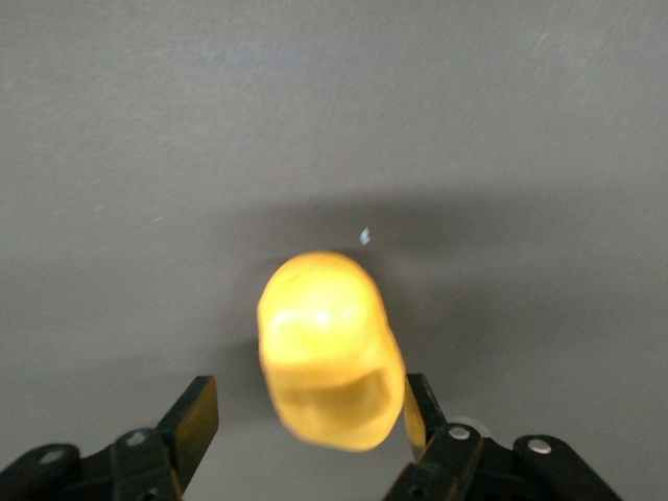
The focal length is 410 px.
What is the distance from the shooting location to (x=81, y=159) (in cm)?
18.4

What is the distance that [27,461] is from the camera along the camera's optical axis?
9.9cm

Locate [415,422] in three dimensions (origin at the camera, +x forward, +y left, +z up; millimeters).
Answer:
(132, -26, -55)

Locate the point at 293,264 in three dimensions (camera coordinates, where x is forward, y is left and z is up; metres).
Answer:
(0.170, 0.018, -0.004)

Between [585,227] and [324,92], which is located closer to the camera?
[324,92]

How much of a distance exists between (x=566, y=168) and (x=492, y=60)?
64 millimetres

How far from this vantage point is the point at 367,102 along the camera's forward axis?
186mm

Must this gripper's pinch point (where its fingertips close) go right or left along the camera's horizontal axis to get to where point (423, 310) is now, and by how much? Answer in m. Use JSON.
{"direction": "right", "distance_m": 0.055}

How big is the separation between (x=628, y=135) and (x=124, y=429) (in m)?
0.299

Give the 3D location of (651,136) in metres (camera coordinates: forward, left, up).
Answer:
(0.197, -0.154, 0.058)

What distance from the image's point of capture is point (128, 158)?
0.608 ft

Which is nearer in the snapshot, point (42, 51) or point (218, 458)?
point (42, 51)

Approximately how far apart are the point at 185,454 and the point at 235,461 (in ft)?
0.379

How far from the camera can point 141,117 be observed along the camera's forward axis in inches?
7.15

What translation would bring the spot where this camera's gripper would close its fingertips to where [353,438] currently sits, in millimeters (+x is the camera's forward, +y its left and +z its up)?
(1, -17, -13)

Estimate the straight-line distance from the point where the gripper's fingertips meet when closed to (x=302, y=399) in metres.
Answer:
0.007

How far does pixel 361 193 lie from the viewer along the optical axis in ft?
0.640

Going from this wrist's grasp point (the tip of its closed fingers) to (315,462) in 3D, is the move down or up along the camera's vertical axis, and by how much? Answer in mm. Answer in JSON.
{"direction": "down", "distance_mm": 55}

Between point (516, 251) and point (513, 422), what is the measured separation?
0.328 ft

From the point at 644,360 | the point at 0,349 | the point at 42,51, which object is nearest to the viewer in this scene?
the point at 42,51

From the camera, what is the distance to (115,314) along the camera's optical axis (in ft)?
0.660

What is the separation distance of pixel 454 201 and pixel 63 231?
0.189 metres

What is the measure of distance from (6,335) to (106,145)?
11.0cm

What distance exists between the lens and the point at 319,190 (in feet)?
0.635

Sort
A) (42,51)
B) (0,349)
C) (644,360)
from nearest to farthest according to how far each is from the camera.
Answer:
(42,51)
(0,349)
(644,360)

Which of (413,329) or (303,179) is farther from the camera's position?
(413,329)

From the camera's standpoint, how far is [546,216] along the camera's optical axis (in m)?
0.203
